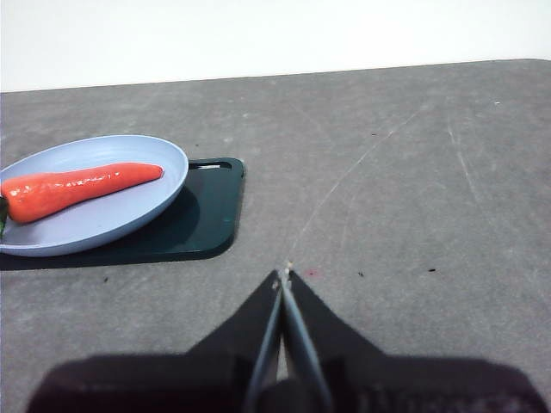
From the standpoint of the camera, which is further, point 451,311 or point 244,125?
point 244,125

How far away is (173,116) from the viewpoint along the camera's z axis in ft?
1.929

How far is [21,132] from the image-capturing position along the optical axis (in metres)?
0.570

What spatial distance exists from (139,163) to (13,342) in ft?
0.655

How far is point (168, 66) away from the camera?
0.724 metres

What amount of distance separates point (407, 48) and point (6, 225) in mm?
666

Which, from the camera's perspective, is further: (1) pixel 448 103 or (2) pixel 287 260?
(1) pixel 448 103

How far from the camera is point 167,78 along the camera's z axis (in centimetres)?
73.6

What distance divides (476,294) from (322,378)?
0.235 meters

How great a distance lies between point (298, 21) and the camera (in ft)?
2.237

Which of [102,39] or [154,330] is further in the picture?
[102,39]

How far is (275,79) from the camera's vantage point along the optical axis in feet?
2.325

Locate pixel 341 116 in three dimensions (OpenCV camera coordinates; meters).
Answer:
(0.083, -0.125, 0.545)

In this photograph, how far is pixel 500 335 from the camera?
241 millimetres

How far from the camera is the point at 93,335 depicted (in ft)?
0.867

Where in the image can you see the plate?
(130, 219)

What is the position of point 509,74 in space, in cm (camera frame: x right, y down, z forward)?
(37.3, -21.6, 64.1)

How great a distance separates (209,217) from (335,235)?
116mm
